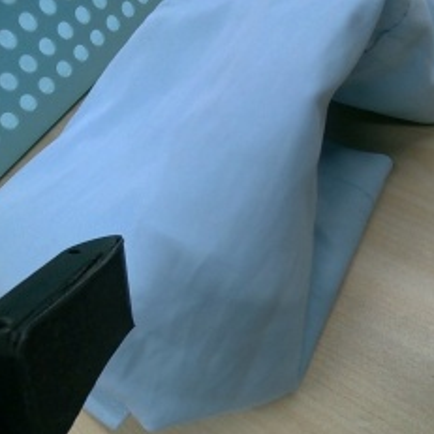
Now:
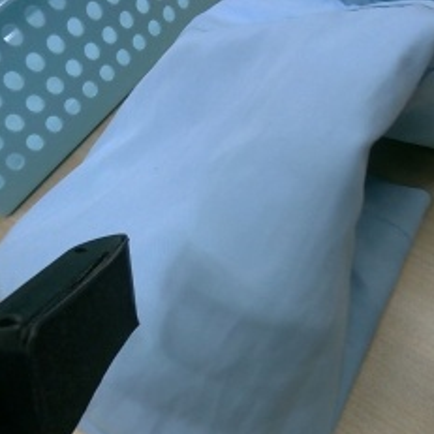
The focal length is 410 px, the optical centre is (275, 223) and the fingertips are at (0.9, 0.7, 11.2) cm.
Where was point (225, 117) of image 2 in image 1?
[194, 81]
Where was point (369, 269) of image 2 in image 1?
[333, 228]
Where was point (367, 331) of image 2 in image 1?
[333, 287]
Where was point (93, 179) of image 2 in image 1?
[65, 153]
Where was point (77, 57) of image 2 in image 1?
[51, 35]
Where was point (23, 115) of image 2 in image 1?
out of view
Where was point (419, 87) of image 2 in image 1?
[372, 48]
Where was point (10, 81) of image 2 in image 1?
out of view
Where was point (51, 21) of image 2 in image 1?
out of view
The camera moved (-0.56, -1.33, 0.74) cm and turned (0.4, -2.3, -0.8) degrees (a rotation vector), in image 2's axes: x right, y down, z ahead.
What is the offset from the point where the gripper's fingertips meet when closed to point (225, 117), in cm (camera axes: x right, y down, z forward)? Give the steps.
Match in image 1: (194, 81)
Lens distortion: small
With the camera's turn undone = (194, 81) rotated by (-0.4, 2.3, 0.8) degrees = (213, 84)
Disparity in y = 84 - 117 = -33 px
Pixels from centre = 84 - 223 = -139 px
Depth = (focal length * move down - pixels from centre * move ahead) / disparity = (410 * (-1.33) - (-139) * 0.74) / (-33) = (-545.3 - (-102.86)) / (-33) = -442.44 / (-33) = 13.4 cm
Right of the camera = (x - centre x) * depth / focal length = (225 - 275) * 13.4 / 410 = -1.6 cm
Down from the camera = (y - centre y) * depth / focal length = (117 - 223) * 13.4 / 410 = -3.5 cm
Offset = (right, down, depth) - fingertips = (-1.6, -3.5, 13.4) - (0.9, 0.7, 11.2) = (-2.5, -4.2, 2.2) cm
Between the fingers? no
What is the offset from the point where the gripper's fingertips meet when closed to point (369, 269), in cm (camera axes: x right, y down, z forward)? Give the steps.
Match in image 1: (333, 228)
Lens distortion: small
With the camera's turn undone = (333, 228) rotated by (-0.4, 2.3, 0.8) degrees = (350, 232)
Disparity in y = 232 - 269 = -37 px
Pixels from centre = 232 - 223 = 9 px
Depth = (focal length * move down - pixels from centre * move ahead) / disparity = (410 * (-1.33) - 9 * 0.74) / (-37) = (-545.3 - 6.66) / (-37) = -551.96 / (-37) = 14.9 cm
Right of the camera = (x - centre x) * depth / focal length = (369 - 275) * 14.9 / 410 = 3.4 cm
Down from the camera = (y - centre y) * depth / focal length = (269 - 223) * 14.9 / 410 = 1.7 cm
Offset = (right, down, depth) - fingertips = (3.4, 1.7, 14.9) - (0.9, 0.7, 11.2) = (2.5, 1.0, 3.7) cm
Between the fingers? no
